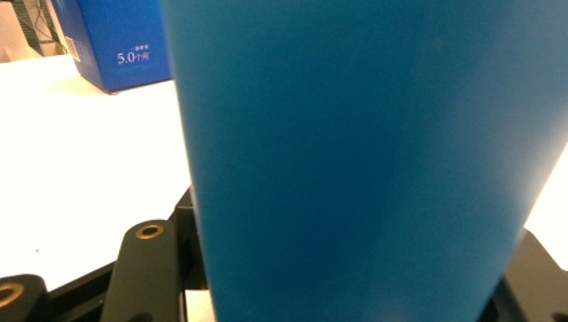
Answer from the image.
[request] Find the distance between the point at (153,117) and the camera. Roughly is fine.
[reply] 25 centimeters
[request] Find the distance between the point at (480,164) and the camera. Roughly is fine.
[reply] 4 centimeters
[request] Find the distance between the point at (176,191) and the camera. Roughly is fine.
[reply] 17 centimeters
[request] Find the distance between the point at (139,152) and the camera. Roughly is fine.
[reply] 20 centimeters
